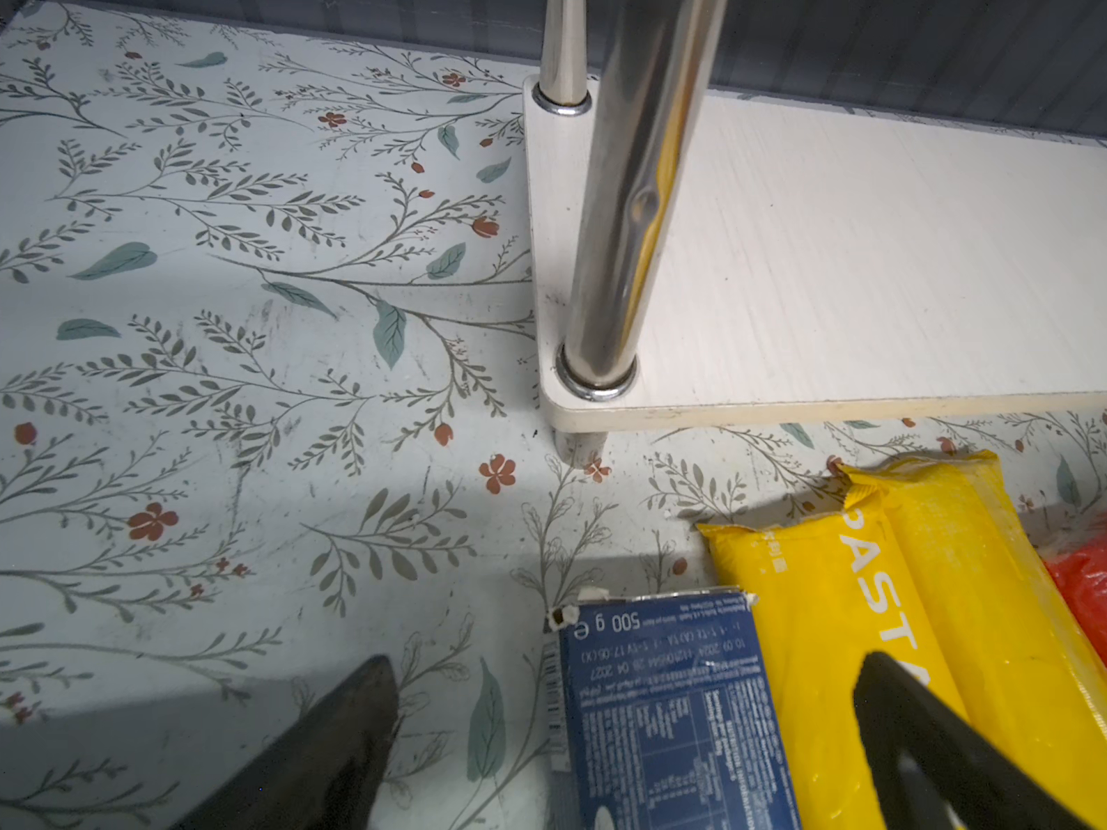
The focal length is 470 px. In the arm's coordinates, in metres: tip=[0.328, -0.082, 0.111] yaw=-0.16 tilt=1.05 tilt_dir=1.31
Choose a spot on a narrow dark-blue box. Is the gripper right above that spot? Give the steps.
Narrow dark-blue box: pixel (664, 727)
Going straight down, the gripper lands at: (588, 696)
Gap right in the picture: about 0.025 m
Gap up in the picture: about -0.008 m
Picture right, in the arm's axes = (cos(yaw), sin(yaw)) = (cos(-0.16), sin(-0.16)) = (0.987, -0.159)
Picture up, in the arm's axes = (-sin(yaw), cos(yaw)) = (0.159, 0.987)
Move = gap right * picture right + gap up * picture up = 0.025 * (0.987, -0.159) + (-0.008) * (0.159, 0.987) = (0.023, -0.012) m
Goal = tip + move = (0.328, -0.082) + (0.023, -0.012) = (0.351, -0.094) m
Distance to move = sqrt(0.023^2 + (-0.012)^2) = 0.026 m
Lined up (within 0.02 m)? 0.026 >= 0.02, so no
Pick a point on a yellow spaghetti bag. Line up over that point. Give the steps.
Yellow spaghetti bag: pixel (1046, 703)
Going straight down, the gripper lands at: (588, 696)
Gap right in the picture: about 0.179 m
Gap up in the picture: about -0.002 m
Picture right, in the arm's axes = (cos(yaw), sin(yaw)) = (cos(-0.16), sin(-0.16)) = (0.987, -0.159)
Picture up, in the arm's axes = (-sin(yaw), cos(yaw)) = (0.159, 0.987)
Move = gap right * picture right + gap up * picture up = 0.179 * (0.987, -0.159) + (-0.002) * (0.159, 0.987) = (0.176, -0.030) m
Goal = tip + move = (0.328, -0.082) + (0.176, -0.030) = (0.504, -0.112) m
Distance to move = sqrt(0.176^2 + (-0.030)^2) = 0.179 m
Lined up before moving (within 0.02 m)? 0.179 >= 0.02, so no
